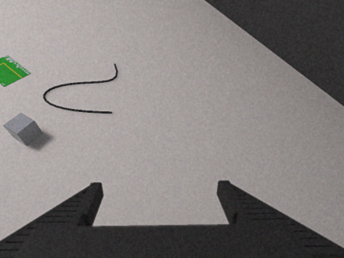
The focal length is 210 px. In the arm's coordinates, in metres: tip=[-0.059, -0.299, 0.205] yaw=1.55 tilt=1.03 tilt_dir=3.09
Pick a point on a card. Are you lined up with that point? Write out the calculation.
Card: at (6, 70)
Where the gripper would land if it went straight down: (152, 239)
Error right in the image ≈ -0.282 m
Error up in the image ≈ 0.301 m
Image right, in the arm's axes = (cos(yaw), sin(yaw)) = (cos(1.55), sin(1.55)) = (0.021, 1.000)
Image up, in the arm's axes = (-sin(yaw), cos(yaw)) = (-1.000, 0.021)
Move = error right × image right + error up × image up = -0.282 × (0.021, 1.000) + 0.301 × (-1.000, 0.021) = (-0.307, -0.276) m
Target = tip + move = (-0.059, -0.299) + (-0.307, -0.276) = (-0.366, -0.575) m
Distance to move = √((-0.307)² + (-0.276)²) = 0.413 m
Lined up (within 0.02 m)? 0.413 ≥ 0.02, so no
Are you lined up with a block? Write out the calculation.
Block: at (23, 129)
Where the gripper would land if it went straight down: (152, 239)
Error right in the image ≈ -0.180 m
Error up in the image ≈ 0.137 m
Image right, in the arm's axes = (cos(yaw), sin(yaw)) = (cos(1.55), sin(1.55)) = (0.021, 1.000)
Image up, in the arm's axes = (-sin(yaw), cos(yaw)) = (-1.000, 0.021)
Move = error right × image right + error up × image up = -0.180 × (0.021, 1.000) + 0.137 × (-1.000, 0.021) = (-0.141, -0.177) m
Target = tip + move = (-0.059, -0.299) + (-0.141, -0.177) = (-0.200, -0.476) m
Distance to move = √((-0.141)² + (-0.177)²) = 0.226 m
Lined up (within 0.02 m)? 0.226 ≥ 0.02, so no
